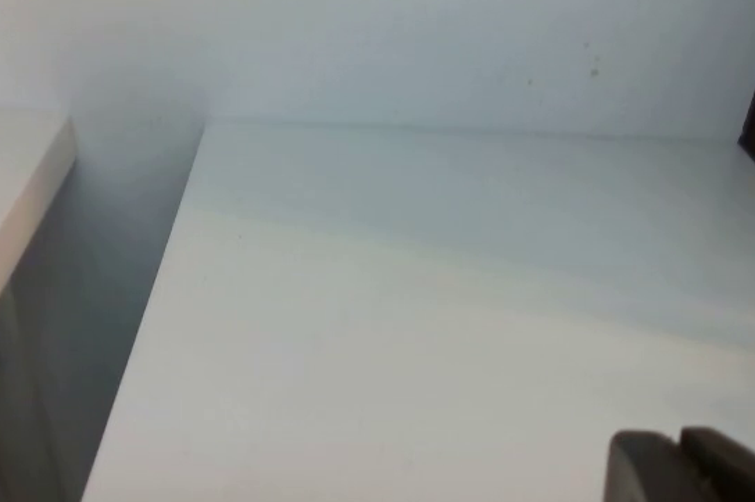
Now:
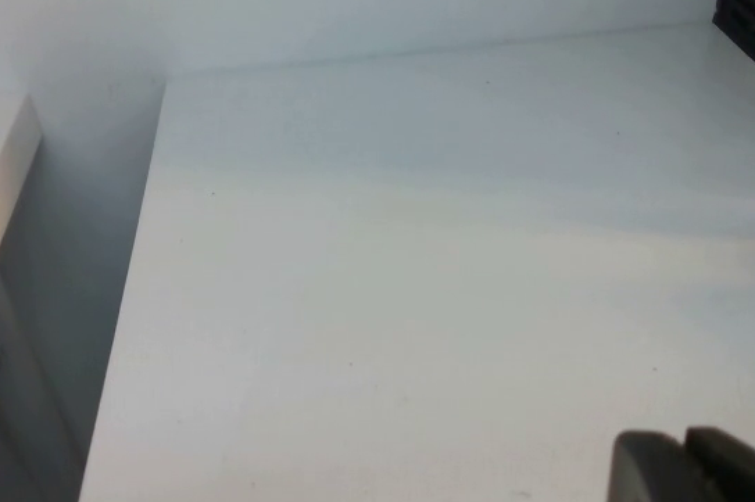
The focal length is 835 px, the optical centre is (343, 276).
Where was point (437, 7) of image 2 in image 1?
[477, 91]
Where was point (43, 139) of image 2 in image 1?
[77, 161]
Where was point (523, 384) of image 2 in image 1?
[524, 465]
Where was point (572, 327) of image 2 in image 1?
[577, 416]
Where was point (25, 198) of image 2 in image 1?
[50, 215]
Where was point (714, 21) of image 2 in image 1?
[739, 143]
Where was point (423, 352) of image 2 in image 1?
[429, 420]
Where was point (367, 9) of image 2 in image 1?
[410, 83]
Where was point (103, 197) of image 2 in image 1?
[126, 225]
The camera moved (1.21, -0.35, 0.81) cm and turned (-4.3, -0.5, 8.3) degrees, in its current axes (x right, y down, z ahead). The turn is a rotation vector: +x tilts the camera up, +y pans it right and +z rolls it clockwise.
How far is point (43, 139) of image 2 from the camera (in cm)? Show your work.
Same point in image 1: (77, 161)
Lens distortion: small
Corrected for the turn = (77, 161) rotated by (4.3, 0.5, -8.3) degrees = (64, 137)
Shift in x = 64 - 43 = 21 px
Pixels from centre = 64 - 343 = -279 px
Depth = (focal length * move right - pixels from centre * move ahead) / shift = (835 * 1.21 - (-279) * 0.81) / 21 = (1010.35 - (-225.99)) / 21 = 1236.34 / 21 = 58.9 cm
